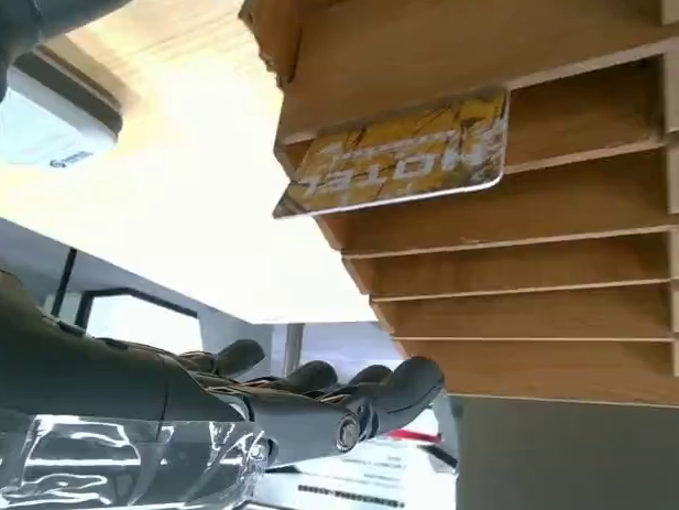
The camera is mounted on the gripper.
Question: What distance is pixel (634, 22) from the camera at, in mm?
Answer: 102 millimeters.

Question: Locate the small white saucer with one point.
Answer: No small white saucer visible.

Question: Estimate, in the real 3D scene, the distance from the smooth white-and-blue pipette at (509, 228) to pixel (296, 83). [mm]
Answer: Not in this picture.

Question: Does this frame include the yellow card? (Y/N)
Answer: Y.

